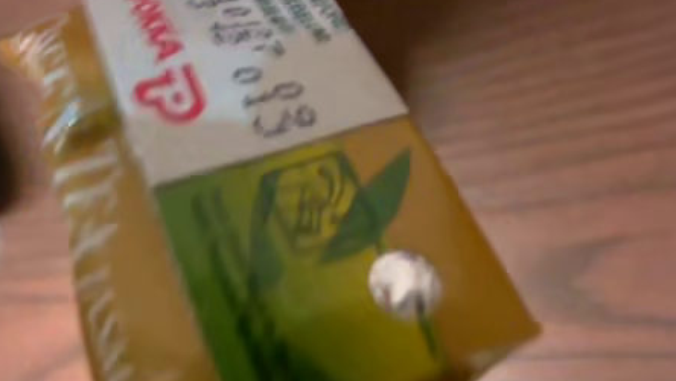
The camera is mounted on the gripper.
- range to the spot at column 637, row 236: 16.9 cm.
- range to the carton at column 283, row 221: 6.6 cm.
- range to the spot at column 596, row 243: 17.1 cm.
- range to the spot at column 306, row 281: 6.3 cm.
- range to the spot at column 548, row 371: 20.1 cm.
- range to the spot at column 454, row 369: 6.0 cm.
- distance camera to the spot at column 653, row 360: 19.5 cm.
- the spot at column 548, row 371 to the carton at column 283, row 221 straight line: 17.7 cm.
